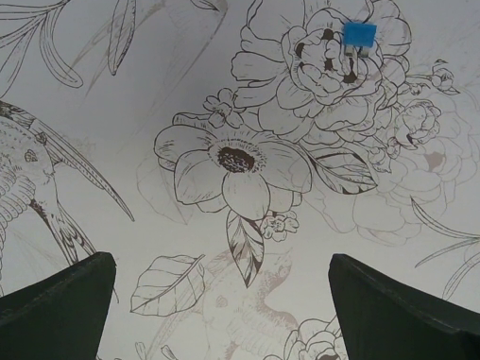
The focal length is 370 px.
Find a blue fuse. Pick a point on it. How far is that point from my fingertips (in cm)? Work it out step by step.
Where the fingertips would meet: pixel (209, 260), depth ≈ 15.0 cm
Blue fuse: pixel (358, 34), depth ≈ 22.0 cm
Forward = object depth − fingertip depth = 22.0 − 15.0 = 7.0 cm
Right of the fingertips ≈ 8.6 cm
Down from the fingertips ≈ -12.7 cm
Total distance = √(forward² + right² + down²) = √(7.0² + 8.6² + (-12.7)²) = 16.9 cm
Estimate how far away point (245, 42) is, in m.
0.219
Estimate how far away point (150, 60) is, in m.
0.217
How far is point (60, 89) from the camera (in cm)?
21.6
